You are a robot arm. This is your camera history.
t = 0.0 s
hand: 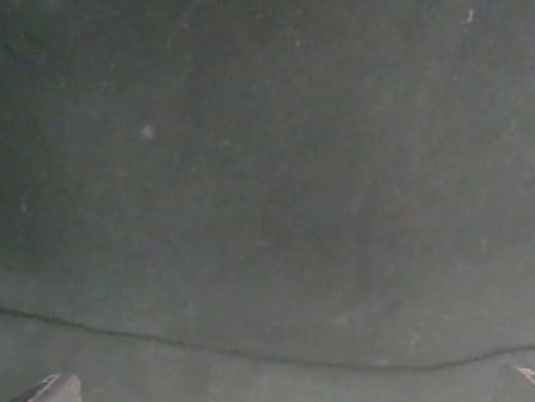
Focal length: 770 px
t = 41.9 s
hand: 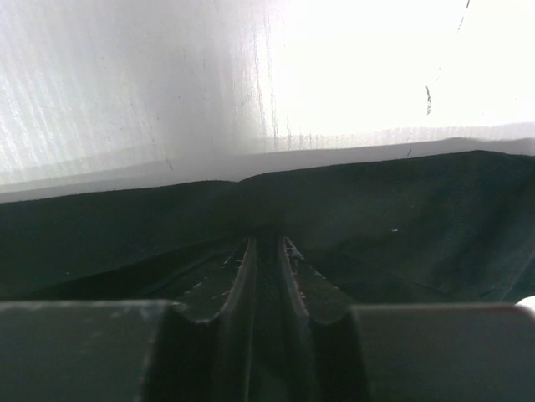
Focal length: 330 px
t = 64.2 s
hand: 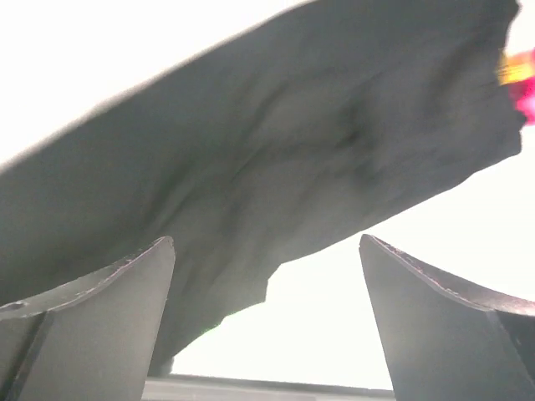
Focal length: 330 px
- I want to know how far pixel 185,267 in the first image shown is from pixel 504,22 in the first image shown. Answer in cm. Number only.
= 9
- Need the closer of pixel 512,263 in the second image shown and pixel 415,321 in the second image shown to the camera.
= pixel 415,321 in the second image shown
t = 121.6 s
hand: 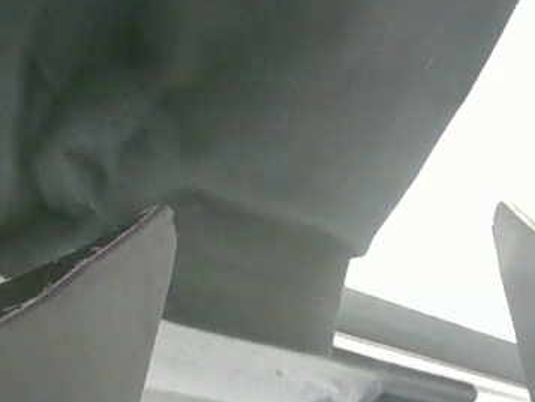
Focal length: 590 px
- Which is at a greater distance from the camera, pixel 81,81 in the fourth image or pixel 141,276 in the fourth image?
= pixel 81,81 in the fourth image
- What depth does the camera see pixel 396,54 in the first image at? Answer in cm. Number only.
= 17
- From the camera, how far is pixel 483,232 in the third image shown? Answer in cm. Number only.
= 49
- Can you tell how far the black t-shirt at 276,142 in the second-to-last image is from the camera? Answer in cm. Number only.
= 32
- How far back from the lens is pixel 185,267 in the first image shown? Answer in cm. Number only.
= 17
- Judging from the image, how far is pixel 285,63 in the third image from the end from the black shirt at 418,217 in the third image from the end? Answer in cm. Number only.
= 9
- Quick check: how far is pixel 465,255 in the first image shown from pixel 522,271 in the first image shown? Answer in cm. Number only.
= 2
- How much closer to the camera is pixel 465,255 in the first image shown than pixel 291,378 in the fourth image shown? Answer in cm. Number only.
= 9
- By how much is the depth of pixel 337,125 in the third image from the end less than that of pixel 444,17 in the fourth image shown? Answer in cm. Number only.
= 4
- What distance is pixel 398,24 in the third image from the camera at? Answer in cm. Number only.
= 34
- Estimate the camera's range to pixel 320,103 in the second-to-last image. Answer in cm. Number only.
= 33
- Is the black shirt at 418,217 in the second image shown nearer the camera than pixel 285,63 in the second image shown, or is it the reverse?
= pixel 285,63 in the second image shown
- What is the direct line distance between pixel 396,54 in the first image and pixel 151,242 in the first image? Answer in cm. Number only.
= 7
